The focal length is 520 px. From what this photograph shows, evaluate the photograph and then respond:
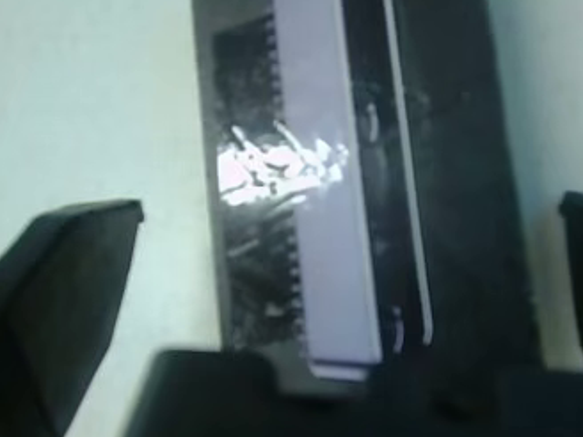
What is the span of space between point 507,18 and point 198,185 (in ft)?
0.292

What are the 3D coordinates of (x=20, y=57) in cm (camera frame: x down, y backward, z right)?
(-4.7, -16.8, -7.9)

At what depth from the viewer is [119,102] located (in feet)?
0.507

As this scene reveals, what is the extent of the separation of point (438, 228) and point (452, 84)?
0.097 ft

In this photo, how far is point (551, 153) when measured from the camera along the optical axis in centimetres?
12.0

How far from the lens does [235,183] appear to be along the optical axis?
0.351 ft

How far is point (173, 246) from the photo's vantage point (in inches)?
5.55

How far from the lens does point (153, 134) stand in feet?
0.490

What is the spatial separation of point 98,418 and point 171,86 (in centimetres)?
9.0

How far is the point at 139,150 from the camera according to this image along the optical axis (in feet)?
0.490

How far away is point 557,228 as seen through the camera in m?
0.116

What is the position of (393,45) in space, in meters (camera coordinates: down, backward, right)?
(-0.035, -0.107, 0.021)

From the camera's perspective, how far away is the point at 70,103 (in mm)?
159

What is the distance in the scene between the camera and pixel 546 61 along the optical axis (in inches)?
4.90

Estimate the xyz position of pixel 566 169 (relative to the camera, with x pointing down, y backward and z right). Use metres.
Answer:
(-0.012, -0.118, 0.064)

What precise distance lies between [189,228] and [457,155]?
0.074m

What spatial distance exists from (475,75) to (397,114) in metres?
0.017
